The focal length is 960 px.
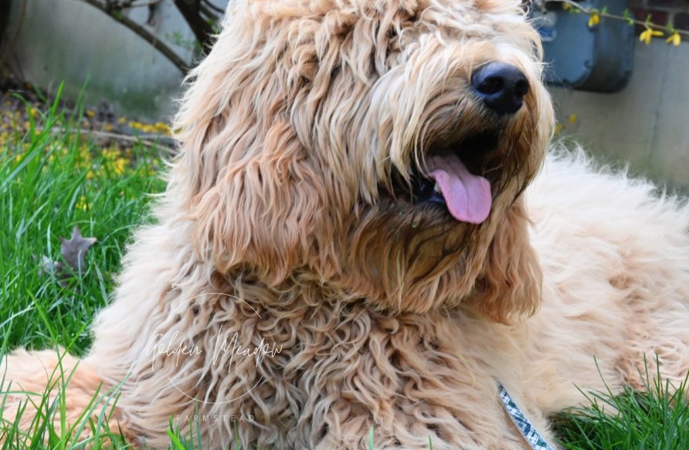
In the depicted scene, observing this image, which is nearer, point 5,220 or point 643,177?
point 5,220

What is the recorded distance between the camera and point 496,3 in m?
2.54

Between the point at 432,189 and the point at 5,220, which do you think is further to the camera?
the point at 5,220

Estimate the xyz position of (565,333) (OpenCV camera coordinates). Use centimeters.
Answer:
(74, 37, 325)

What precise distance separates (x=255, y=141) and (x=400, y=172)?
0.39 metres

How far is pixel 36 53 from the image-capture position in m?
9.02

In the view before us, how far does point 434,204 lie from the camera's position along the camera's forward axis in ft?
7.86

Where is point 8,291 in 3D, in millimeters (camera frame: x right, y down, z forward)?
(-1125, 223, 3210)

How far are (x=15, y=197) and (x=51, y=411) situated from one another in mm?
1795

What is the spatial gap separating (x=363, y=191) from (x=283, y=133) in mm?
248

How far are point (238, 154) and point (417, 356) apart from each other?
27.4 inches

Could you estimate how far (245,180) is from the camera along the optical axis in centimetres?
238

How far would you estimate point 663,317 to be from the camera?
143 inches

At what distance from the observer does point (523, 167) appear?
248cm

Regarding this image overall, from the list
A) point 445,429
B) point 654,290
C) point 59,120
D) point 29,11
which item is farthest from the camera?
point 29,11

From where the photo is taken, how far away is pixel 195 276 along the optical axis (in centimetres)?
254

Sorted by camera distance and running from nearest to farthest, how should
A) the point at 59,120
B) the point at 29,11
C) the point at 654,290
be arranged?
1. the point at 654,290
2. the point at 59,120
3. the point at 29,11

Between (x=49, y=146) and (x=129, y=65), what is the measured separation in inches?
151

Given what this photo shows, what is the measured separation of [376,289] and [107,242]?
179 cm

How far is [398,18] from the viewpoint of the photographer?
7.97ft

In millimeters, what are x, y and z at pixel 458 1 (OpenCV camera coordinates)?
(293, -575, 2477)

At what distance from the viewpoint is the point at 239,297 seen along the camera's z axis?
8.16 ft

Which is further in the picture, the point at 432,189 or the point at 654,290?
the point at 654,290
